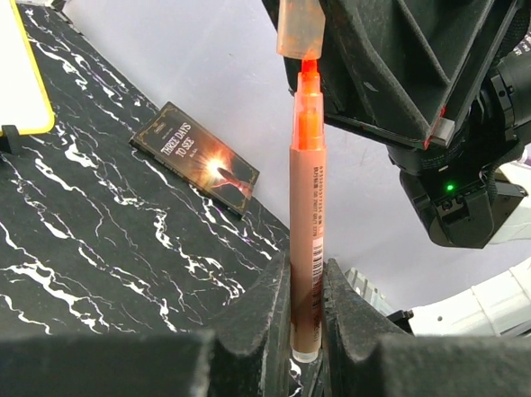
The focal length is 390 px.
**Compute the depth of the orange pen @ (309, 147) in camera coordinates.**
Roughly 10.8 cm

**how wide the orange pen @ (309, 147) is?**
Roughly 1.0 cm

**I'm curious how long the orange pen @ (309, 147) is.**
Roughly 9.4 cm

